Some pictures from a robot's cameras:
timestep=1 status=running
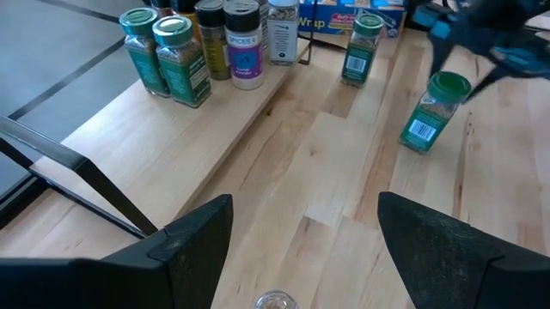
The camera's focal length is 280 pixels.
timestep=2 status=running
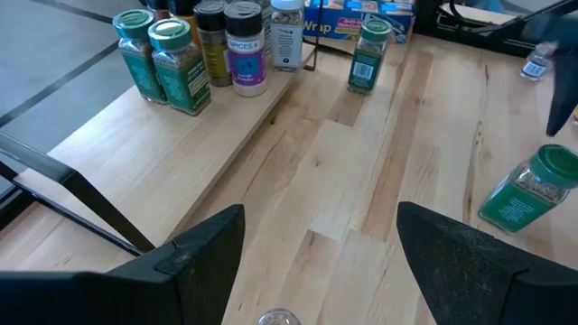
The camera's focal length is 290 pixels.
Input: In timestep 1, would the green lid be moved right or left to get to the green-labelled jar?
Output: right
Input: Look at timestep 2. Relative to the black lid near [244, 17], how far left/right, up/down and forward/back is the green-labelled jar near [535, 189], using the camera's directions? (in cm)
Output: right by 29.2 cm, down by 18.9 cm, back by 4.2 cm
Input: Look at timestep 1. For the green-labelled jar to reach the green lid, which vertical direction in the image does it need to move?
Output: up
